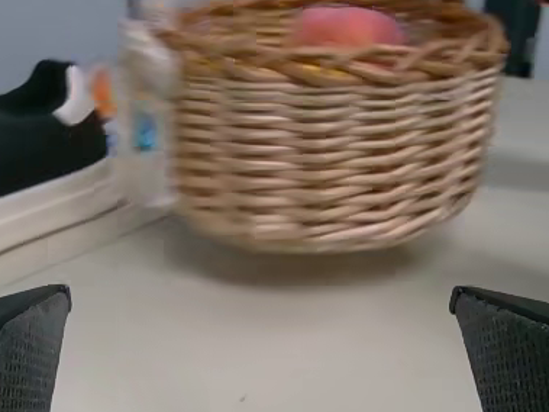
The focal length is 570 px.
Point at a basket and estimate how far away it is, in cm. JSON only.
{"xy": [317, 150], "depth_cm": 26.0}
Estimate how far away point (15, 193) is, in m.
0.379
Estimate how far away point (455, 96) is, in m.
0.268
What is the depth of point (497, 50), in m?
0.280
